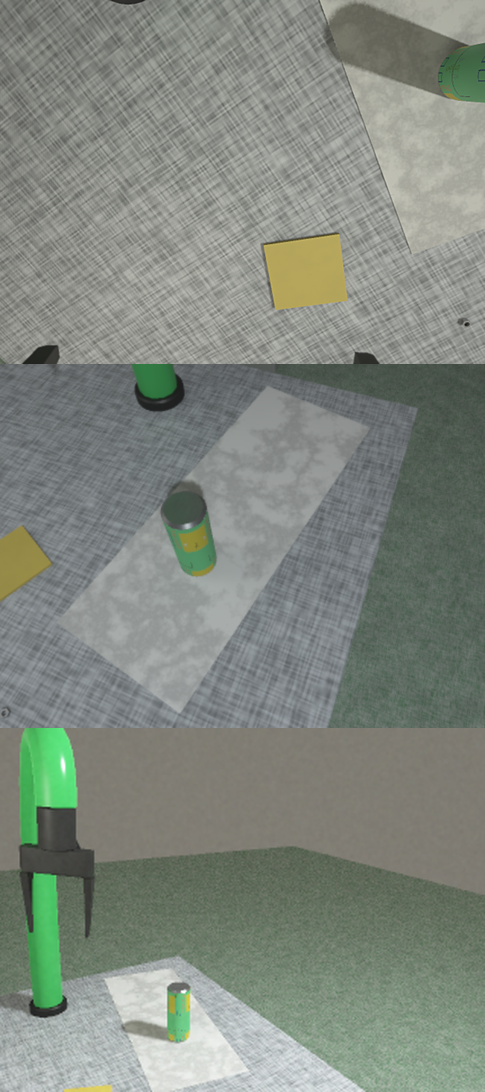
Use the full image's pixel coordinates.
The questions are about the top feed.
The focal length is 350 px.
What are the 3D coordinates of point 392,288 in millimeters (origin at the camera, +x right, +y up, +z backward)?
(184, -130, -433)

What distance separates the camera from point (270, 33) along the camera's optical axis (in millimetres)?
365

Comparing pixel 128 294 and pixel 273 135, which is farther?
pixel 128 294

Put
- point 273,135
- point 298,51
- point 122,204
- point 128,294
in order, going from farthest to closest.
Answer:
1. point 128,294
2. point 122,204
3. point 273,135
4. point 298,51

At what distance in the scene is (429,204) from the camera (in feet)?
1.318

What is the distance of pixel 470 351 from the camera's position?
0.451m

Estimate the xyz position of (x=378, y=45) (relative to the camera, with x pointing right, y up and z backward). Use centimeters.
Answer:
(13.8, 13.9, -36.1)

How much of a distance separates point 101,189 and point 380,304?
14.48 inches

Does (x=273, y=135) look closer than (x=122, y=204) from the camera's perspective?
Yes

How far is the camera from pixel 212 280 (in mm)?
444

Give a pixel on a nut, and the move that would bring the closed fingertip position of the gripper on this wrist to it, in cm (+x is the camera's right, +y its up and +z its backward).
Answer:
(467, 324), offset (29.0, -11.6, -31.6)

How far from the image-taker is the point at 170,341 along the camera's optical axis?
1.545 feet

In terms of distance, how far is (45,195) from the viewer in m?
0.425

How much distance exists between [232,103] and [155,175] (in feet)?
0.398

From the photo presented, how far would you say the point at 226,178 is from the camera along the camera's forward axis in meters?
0.408

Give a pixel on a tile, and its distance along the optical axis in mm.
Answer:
[306,271], 429 mm

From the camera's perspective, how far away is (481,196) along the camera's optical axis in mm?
396

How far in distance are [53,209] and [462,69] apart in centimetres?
46.0

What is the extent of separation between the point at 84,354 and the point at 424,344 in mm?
450
